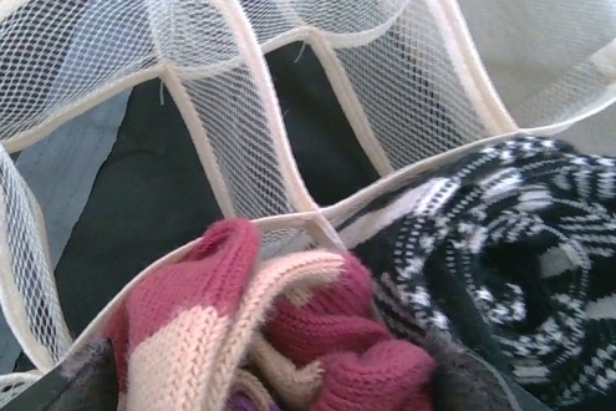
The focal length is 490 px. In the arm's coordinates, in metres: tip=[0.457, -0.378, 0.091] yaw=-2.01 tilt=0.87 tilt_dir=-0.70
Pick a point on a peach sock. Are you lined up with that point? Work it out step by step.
Peach sock: pixel (304, 368)
Going straight down, the gripper lands at: (271, 363)
Gap right in the image ≈ 0.003 m
Gap up in the image ≈ -0.001 m
Image right, in the arm's axes = (cos(yaw), sin(yaw)) = (cos(-2.01), sin(-2.01)) = (-0.425, -0.905)
Image up, in the arm's axes = (-sin(yaw), cos(yaw)) = (0.905, -0.425)
Move = gap right · image right + gap up · image up = 0.003 · (-0.425, -0.905) + (-0.001) · (0.905, -0.425) = (-0.002, -0.002) m
Goal = tip + move = (0.457, -0.378) + (-0.002, -0.002) = (0.455, -0.380) m
Distance to move = √((-0.002)² + (-0.002)²) = 0.003 m
Lined up (within 0.02 m)? 0.003 < 0.02, so yes
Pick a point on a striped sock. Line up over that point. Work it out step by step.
Striped sock: pixel (528, 255)
Going straight down, the gripper lands at: (271, 363)
Gap right in the image ≈ 0.076 m
Gap up in the image ≈ 0.028 m
Image right, in the arm's axes = (cos(yaw), sin(yaw)) = (cos(-2.01), sin(-2.01)) = (-0.425, -0.905)
Image up, in the arm's axes = (-sin(yaw), cos(yaw)) = (0.905, -0.425)
Move = gap right · image right + gap up · image up = 0.076 · (-0.425, -0.905) + 0.028 · (0.905, -0.425) = (-0.007, -0.081) m
Goal = tip + move = (0.457, -0.378) + (-0.007, -0.081) = (0.450, -0.459) m
Distance to move = √((-0.007)² + (-0.081)²) = 0.081 m
Lined up before moving (within 0.02 m)? 0.081 ≥ 0.02, so no
